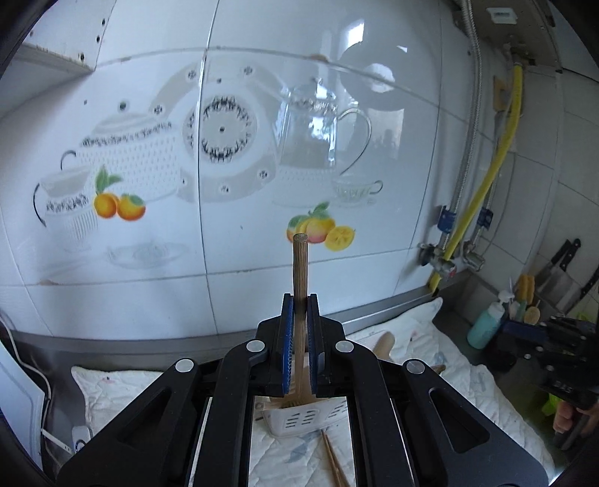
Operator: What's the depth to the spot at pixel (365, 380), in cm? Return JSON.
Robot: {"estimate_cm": 6}
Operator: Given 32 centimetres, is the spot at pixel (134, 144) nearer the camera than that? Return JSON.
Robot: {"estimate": true}
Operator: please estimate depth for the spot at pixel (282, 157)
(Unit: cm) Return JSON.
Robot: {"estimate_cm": 23}
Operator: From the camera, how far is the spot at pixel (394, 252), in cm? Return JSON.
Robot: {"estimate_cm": 37}
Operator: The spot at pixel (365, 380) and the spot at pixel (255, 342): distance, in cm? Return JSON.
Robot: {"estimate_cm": 4}
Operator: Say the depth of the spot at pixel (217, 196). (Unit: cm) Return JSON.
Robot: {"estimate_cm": 23}
